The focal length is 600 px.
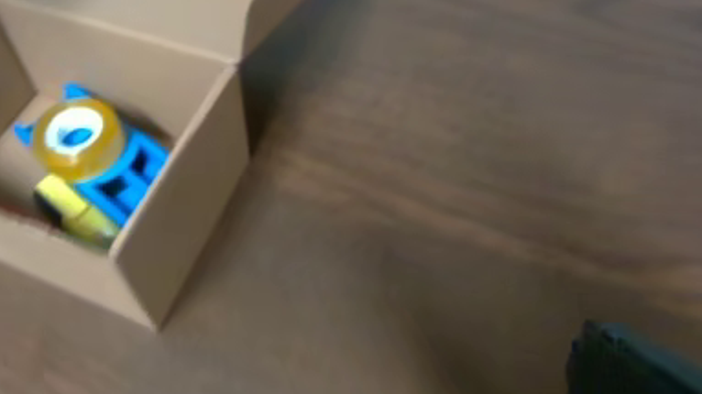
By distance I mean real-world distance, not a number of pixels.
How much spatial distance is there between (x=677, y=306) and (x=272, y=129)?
0.911 ft

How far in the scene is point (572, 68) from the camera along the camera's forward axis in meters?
0.479

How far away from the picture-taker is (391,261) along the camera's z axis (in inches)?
15.14

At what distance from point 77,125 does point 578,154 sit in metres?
0.338

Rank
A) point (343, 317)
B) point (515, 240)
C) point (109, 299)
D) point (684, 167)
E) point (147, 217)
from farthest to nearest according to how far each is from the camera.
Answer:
point (684, 167) → point (515, 240) → point (343, 317) → point (109, 299) → point (147, 217)

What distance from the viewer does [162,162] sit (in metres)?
0.369

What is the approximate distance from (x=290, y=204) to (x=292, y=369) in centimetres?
10.9

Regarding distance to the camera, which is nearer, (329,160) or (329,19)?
(329,160)

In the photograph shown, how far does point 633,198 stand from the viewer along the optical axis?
41.9cm

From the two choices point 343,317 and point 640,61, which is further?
point 640,61

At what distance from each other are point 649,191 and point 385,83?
193 mm

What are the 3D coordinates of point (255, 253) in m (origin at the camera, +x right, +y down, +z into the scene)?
(-0.062, 0.036, 0.381)

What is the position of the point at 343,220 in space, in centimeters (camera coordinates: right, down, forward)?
(-0.6, 1.5, 39.7)

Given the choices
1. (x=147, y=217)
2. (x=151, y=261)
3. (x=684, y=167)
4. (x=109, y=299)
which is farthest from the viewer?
(x=684, y=167)

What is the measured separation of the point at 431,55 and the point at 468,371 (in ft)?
0.802

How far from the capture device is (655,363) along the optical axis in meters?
0.083

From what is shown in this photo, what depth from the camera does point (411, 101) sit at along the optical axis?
45.3 centimetres

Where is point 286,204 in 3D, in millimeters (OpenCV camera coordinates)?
(-44, 5, 401)

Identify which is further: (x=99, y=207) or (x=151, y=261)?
(x=99, y=207)

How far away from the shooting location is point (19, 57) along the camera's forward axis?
0.402 meters

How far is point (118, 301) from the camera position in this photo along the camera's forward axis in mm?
326

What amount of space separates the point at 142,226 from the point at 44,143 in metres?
0.117

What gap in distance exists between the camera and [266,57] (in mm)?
469
